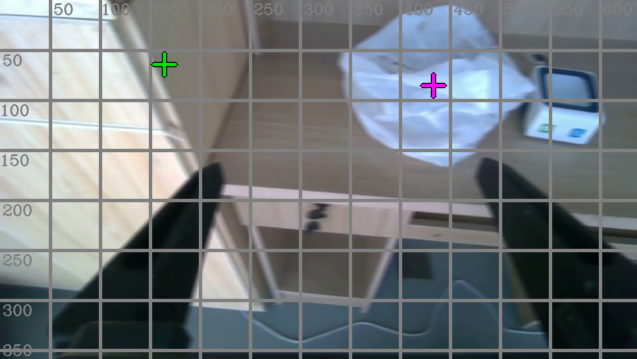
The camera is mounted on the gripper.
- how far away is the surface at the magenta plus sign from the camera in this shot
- 0.446 meters
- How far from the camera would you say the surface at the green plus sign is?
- 0.347 meters
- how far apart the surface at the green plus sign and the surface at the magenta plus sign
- 0.338 meters
